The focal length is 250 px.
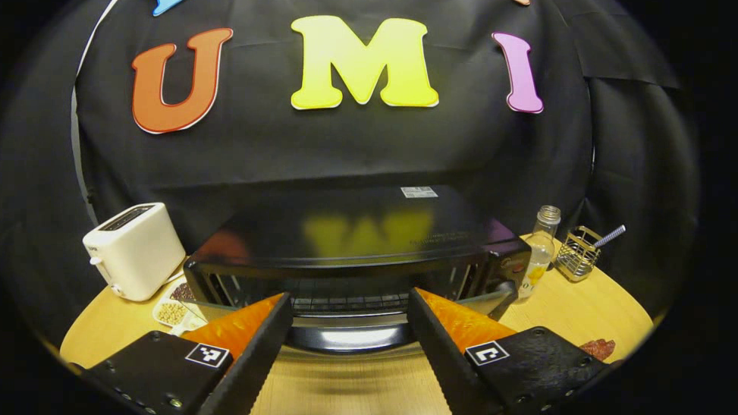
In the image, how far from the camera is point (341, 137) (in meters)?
0.483

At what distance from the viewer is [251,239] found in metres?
0.208

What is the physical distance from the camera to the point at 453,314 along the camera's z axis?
4.43 inches

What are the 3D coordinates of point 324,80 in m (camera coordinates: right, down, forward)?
(-0.091, -0.303, 0.440)

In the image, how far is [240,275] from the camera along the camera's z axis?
6.56 inches

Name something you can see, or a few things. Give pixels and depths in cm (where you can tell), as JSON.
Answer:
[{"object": "electric oven", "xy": [362, 252], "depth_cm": 18.8}, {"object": "toaster", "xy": [134, 250]}]

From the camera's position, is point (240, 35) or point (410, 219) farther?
point (240, 35)

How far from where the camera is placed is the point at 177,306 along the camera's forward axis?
277mm

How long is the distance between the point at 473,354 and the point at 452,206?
0.227 meters

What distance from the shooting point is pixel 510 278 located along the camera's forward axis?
18.9cm

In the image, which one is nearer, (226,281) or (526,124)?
(226,281)

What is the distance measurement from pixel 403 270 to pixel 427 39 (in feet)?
1.946

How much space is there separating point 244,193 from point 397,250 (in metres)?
0.419

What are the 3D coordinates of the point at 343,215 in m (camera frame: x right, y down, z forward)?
(-0.028, 0.010, 0.265)

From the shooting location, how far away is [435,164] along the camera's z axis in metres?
0.536

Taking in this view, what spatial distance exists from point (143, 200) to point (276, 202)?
1.523ft

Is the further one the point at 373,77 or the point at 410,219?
the point at 373,77

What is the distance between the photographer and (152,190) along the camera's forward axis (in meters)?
0.422
